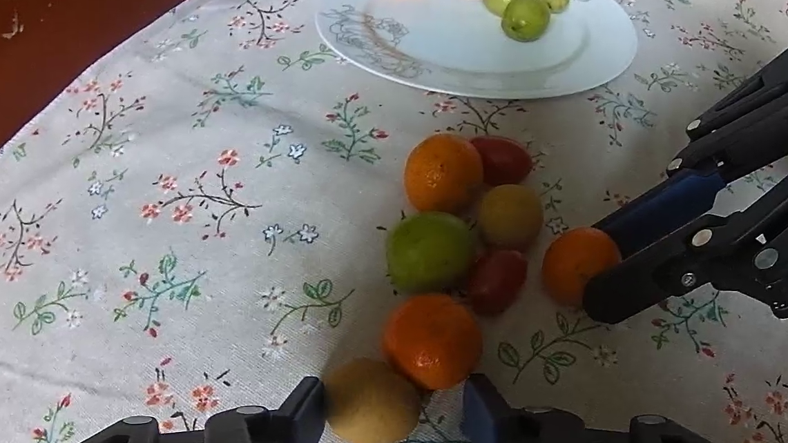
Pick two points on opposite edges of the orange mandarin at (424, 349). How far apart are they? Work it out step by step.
True size ~ 3.0 cm
Edges: (400, 373), (467, 307)
Apparent size = sqrt((467 - 400)**2 + (373 - 307)**2) = 94 px
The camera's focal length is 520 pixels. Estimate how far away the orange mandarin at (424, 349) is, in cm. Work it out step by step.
Depth = focal length * true size / apparent size = 520 * 3.0 / 94 = 16.6 cm
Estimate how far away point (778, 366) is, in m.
0.17
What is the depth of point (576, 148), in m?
0.24
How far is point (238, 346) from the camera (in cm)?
18.4
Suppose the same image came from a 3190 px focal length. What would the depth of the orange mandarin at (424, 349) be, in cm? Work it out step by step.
Depth = focal length * true size / apparent size = 3190 * 3.0 / 94 = 101.8 cm
